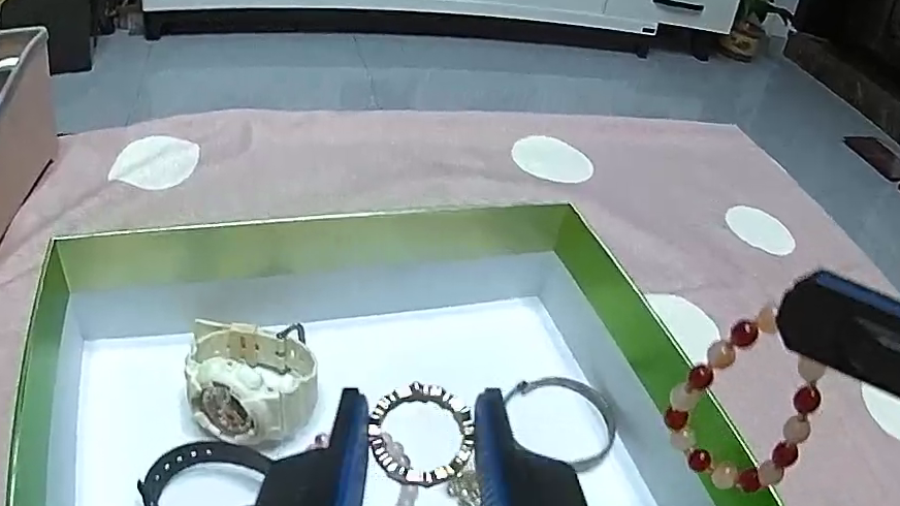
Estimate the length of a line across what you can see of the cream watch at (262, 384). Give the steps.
Actual size: about 5.8 cm
Endpoints: (186, 380), (316, 387)
Size in pixels = sqrt((316 - 186)^2 + (387 - 380)^2) = 130 px
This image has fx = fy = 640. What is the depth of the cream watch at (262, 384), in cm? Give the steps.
Distance = focal length * actual size / size in pixels = 640 * 5.8 / 130 = 28.6 cm
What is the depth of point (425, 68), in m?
1.72
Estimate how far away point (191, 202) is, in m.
0.41
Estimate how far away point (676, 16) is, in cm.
201.9
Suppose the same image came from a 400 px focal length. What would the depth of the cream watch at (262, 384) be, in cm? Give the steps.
Distance = focal length * actual size / size in pixels = 400 * 5.8 / 130 = 17.8 cm
